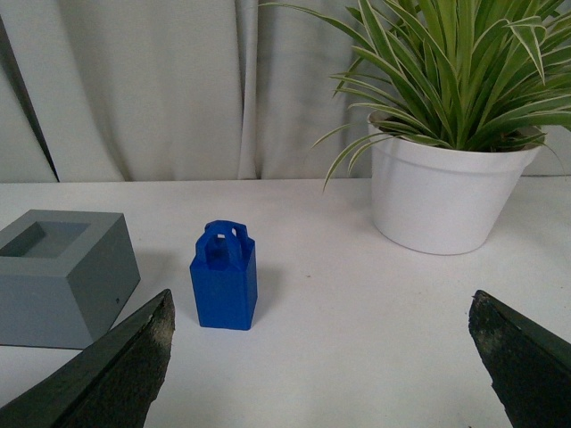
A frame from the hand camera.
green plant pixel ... x=459, y=89
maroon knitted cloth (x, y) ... no maroon knitted cloth in this image
